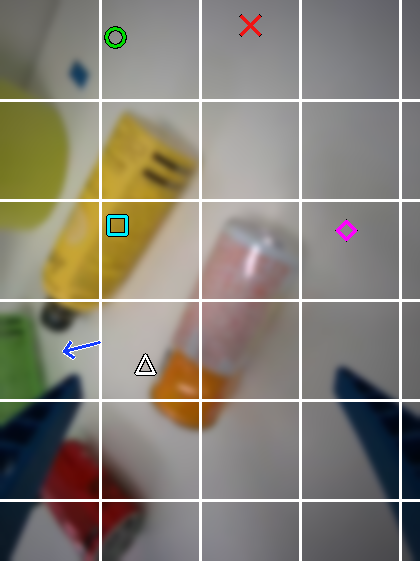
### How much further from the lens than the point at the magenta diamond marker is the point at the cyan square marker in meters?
roughly 0.047 metres

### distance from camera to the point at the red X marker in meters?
roughly 0.255 metres

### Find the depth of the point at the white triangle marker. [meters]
roughly 0.308 metres

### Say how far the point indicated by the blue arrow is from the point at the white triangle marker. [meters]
roughly 0.127 metres

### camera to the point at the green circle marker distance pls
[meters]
roughly 0.346 metres

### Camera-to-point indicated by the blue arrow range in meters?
roughly 0.380 metres

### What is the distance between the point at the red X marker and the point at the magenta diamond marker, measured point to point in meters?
roughly 0.175 metres

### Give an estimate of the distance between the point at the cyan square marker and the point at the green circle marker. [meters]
roughly 0.225 metres

